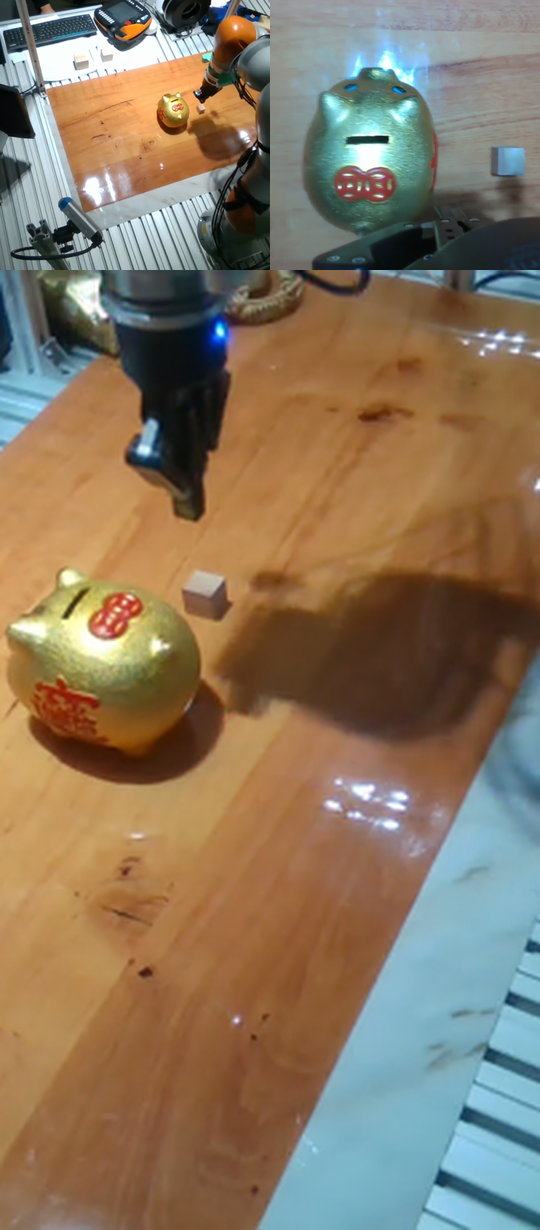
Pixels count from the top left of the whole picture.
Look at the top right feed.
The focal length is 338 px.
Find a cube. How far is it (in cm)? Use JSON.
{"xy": [508, 162], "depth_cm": 36.7}
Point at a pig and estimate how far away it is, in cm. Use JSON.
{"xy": [369, 162], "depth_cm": 27.8}
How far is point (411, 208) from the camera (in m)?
0.299
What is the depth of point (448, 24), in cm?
39.6
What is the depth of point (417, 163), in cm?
29.0
